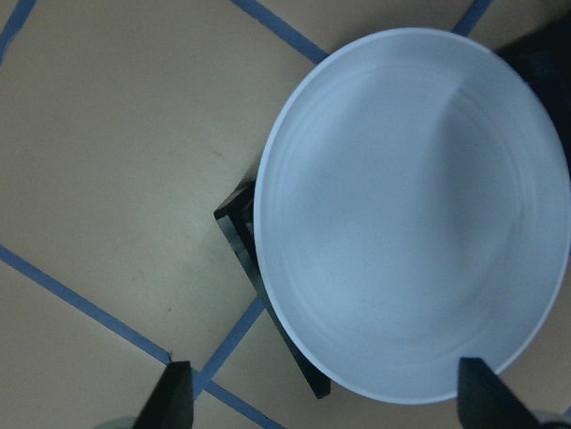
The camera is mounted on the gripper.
the spot at pixel <239, 123> depth from viewpoint ... 284 millimeters
additional distance the spot at pixel <177, 197> beyond the spot at pixel <549, 107> ... 46 millimeters
the spot at pixel <452, 311> range from camera ... 270 millimeters
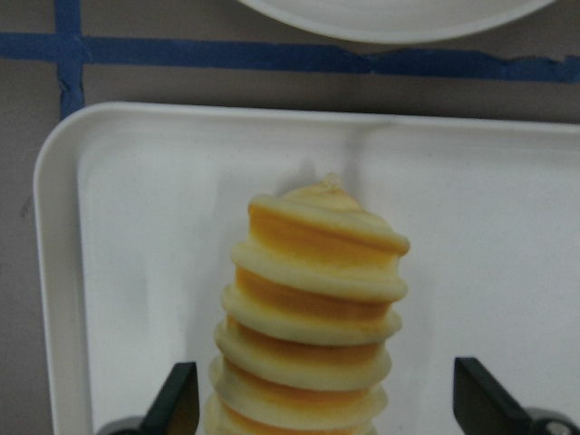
the spot at pixel <1, 314> depth from viewpoint ... 187 millimeters
additional distance the spot at pixel <159, 333> beyond the spot at pixel <262, 278> ... 49 millimeters
the spot at pixel <481, 381> range from camera ... 126 millimeters
